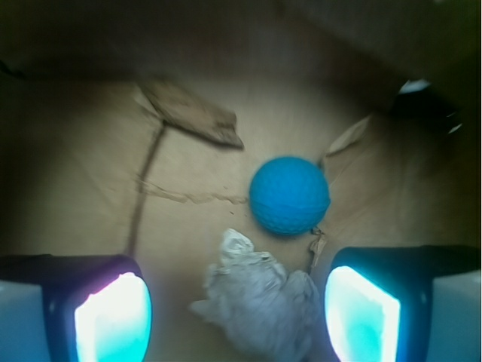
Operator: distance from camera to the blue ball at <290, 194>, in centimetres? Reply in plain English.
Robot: Seen from the camera, the blue ball at <290, 194> lies at a depth of 10.9 cm.
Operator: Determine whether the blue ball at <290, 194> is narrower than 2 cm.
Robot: No.
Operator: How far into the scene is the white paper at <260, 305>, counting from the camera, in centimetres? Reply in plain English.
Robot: The camera is separated from the white paper at <260, 305> by 9.8 cm.
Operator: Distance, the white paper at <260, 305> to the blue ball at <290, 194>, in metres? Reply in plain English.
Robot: Straight-line distance, the white paper at <260, 305> to the blue ball at <290, 194>: 0.048 m.
